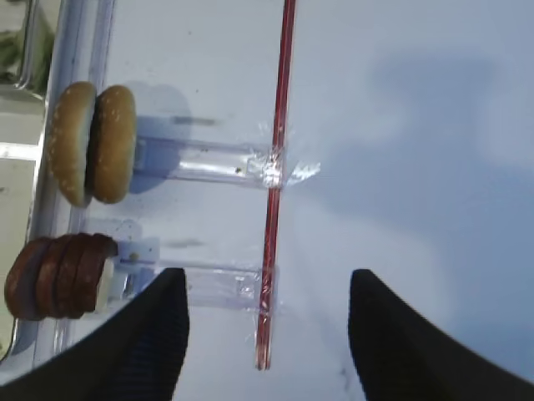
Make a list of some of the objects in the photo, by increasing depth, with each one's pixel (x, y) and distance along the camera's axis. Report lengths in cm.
- toy burger bun: [67, 149]; 26.4 cm
- brown burger patty: [20, 284]; 27.1 cm
- toy burger bun: [112, 151]; 27.6 cm
- brown burger patty: [46, 285]; 28.1 cm
- brown burger patty: [68, 268]; 28.6 cm
- brown burger patty: [90, 266]; 29.1 cm
- metal pan: [27, 34]; 32.4 cm
- clear plastic tray: [223, 187]; 35.8 cm

